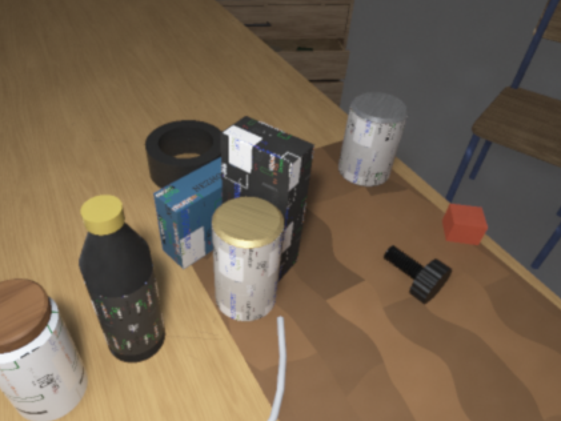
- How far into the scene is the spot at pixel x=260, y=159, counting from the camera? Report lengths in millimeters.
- 418 mm.
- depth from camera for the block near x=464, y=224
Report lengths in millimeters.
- 562 mm.
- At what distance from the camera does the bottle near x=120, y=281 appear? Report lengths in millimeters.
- 346 mm.
